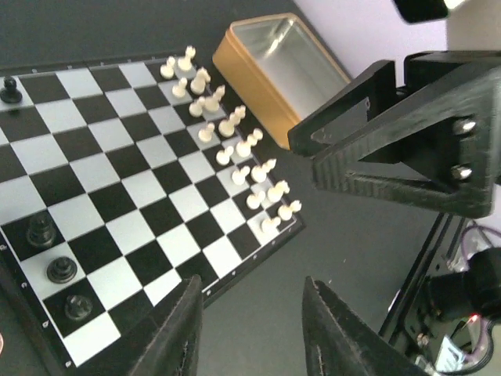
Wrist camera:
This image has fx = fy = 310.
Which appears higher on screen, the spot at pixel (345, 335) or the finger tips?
the finger tips
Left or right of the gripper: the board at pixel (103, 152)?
left
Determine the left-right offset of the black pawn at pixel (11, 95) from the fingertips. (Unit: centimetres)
left by 20.8 cm
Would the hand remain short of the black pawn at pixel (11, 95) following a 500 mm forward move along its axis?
no
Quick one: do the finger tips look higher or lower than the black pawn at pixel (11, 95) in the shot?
lower
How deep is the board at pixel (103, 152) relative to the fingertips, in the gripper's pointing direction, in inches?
~7.8 in
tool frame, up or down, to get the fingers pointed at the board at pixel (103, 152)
down
